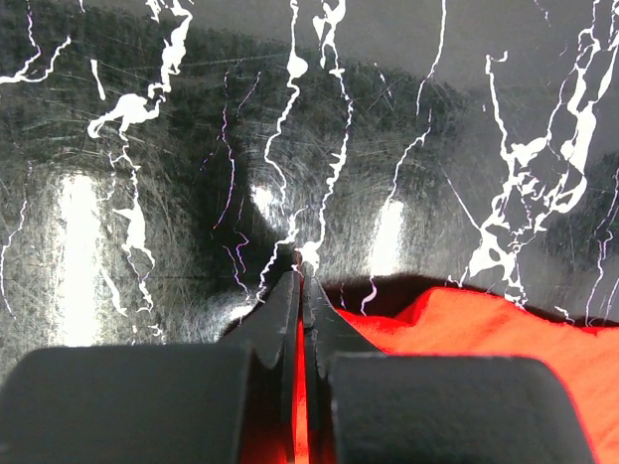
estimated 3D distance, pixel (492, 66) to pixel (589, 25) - 51 mm
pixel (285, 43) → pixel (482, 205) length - 110 mm
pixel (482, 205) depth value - 175 mm
